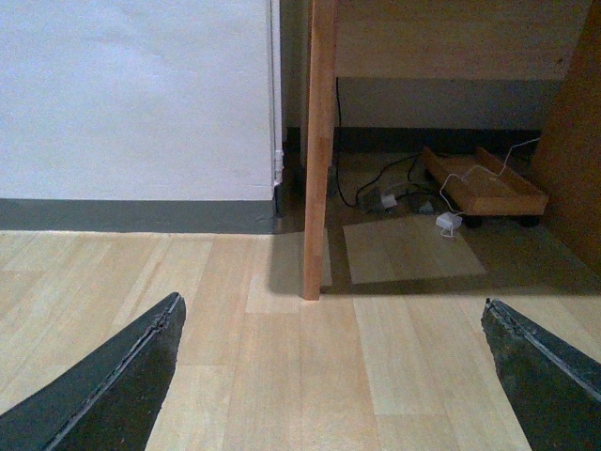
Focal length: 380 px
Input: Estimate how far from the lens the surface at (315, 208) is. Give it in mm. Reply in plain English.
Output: Looking through the camera, the surface at (315, 208) is about 687 mm away.
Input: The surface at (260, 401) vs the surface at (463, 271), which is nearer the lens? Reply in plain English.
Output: Out of the surface at (260, 401) and the surface at (463, 271), closest to the camera is the surface at (260, 401).
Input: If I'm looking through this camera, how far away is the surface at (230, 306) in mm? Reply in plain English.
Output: The camera is separated from the surface at (230, 306) by 824 mm.
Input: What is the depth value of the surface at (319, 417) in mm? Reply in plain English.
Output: Along the camera's viewing axis, the surface at (319, 417) is 604 mm out.
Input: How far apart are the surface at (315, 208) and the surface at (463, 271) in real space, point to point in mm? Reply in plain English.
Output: The straight-line distance between the surface at (315, 208) and the surface at (463, 271) is 480 mm.
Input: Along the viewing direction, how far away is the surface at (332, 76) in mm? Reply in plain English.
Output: The z-distance from the camera to the surface at (332, 76) is 603 mm.
